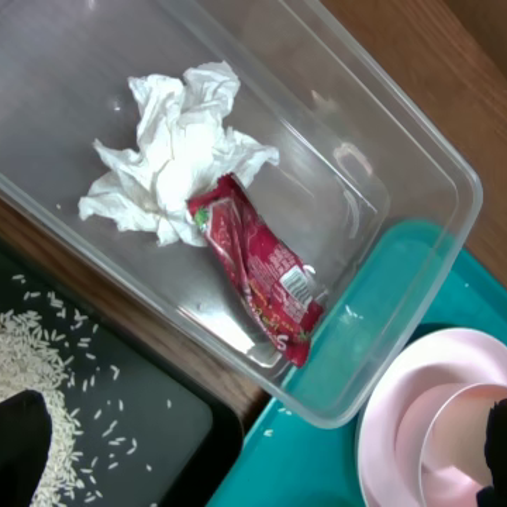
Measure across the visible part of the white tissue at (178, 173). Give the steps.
Real size ≈ 12.2 cm
Endpoints: (158, 237), (215, 63)
Apparent size = √((215 - 158)² + (237 - 63)²) = 183 px
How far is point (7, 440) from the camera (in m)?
0.080
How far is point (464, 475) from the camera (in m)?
0.362
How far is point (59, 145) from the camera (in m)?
0.297
